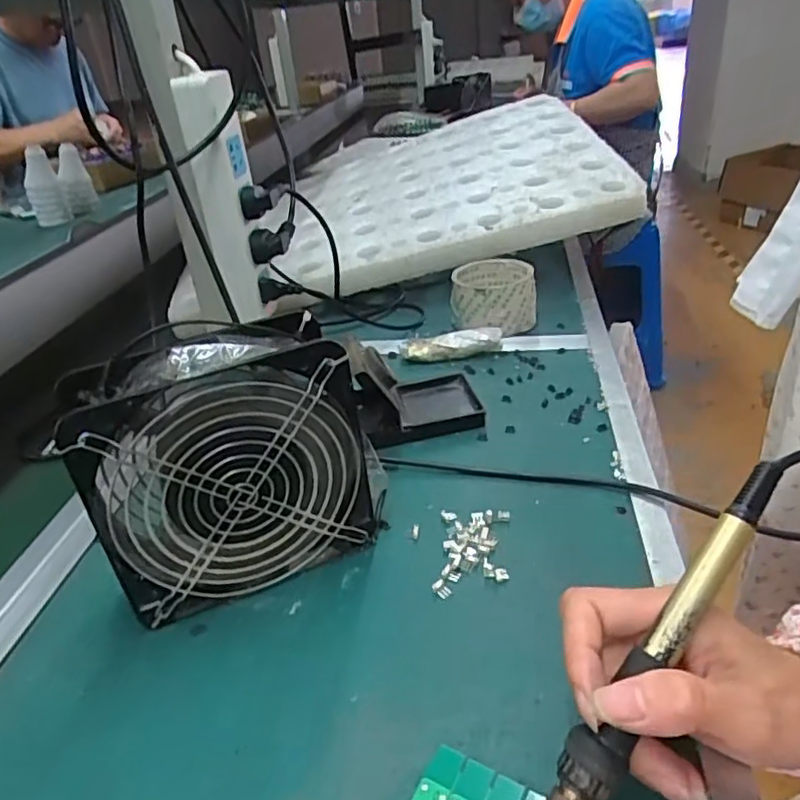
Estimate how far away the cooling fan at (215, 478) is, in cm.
37.5
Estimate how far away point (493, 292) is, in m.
0.64
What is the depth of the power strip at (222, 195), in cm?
58.7
